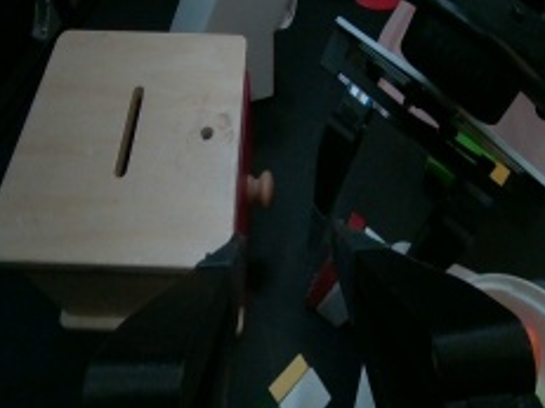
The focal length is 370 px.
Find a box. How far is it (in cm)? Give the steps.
Position in the image: (112, 211)
Endpoints: (6, 175), (241, 184)
Size in pixels = √((241 - 6)² + (184 - 175)²) = 235 px
Physical size ≈ 15.0 cm
Depth = focal length × physical size / size in pixels = 370 × 15.0 / 235 = 23.6 cm
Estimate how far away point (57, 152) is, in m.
0.241
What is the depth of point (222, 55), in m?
0.275
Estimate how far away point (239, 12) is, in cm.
32.6
